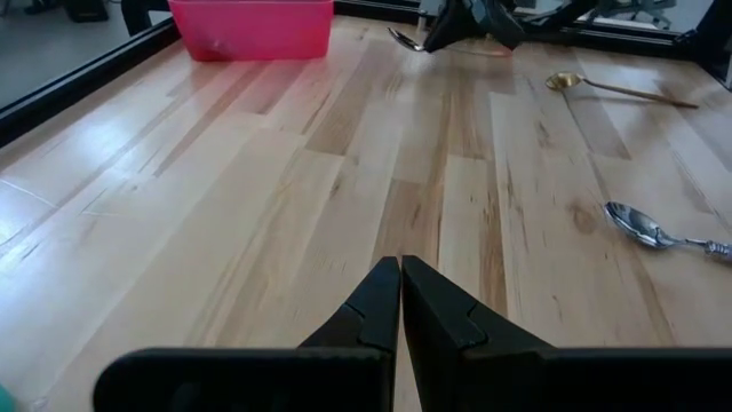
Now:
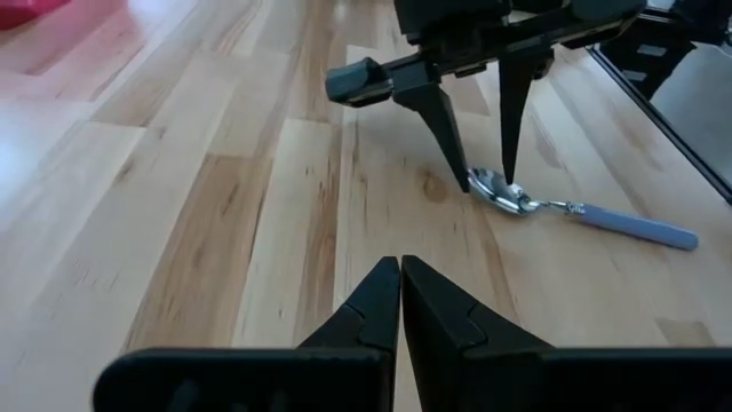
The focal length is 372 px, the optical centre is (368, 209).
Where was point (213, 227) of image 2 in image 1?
[406, 235]
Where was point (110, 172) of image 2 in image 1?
[326, 188]
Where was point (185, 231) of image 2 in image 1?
[386, 237]
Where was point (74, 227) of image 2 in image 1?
[310, 225]
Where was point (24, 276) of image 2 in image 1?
[286, 256]
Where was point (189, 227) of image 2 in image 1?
[388, 234]
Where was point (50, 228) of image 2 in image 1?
[295, 225]
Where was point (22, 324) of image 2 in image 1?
[292, 288]
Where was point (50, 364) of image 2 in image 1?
[315, 317]
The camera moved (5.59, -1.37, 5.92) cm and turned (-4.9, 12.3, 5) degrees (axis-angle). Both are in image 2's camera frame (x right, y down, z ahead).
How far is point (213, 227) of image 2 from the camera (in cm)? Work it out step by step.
Match in image 1: (406, 235)
Lens distortion: small
With the camera's turn undone = (406, 235) rotated by (4.9, -12.3, -5) degrees = (327, 203)
Parallax in x = 327 - 213 = 114 px
Pixels from centre = 327 - 368 = -41 px
Depth = (focal length × move right - pixels from centre × move ahead) / parallax = (372 × 5.59 - (-41) × 5.92) / 114 = (2079.48 - (-242.72)) / 114 = 2322.2 / 114 = 20.4 cm
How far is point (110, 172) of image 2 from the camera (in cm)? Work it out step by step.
Match in image 1: (326, 188)
Lens distortion: small
With the camera's turn undone = (326, 188) rotated by (4.9, -12.3, -5) degrees = (238, 162)
Parallax in x = 238 - 110 = 128 px
Pixels from centre = 238 - 368 = -130 px
Depth = (focal length × move right - pixels from centre × move ahead) / parallax = (372 × 5.59 - (-130) × 5.92) / 128 = (2079.48 - (-769.6)) / 128 = 2849.08 / 128 = 22.3 cm
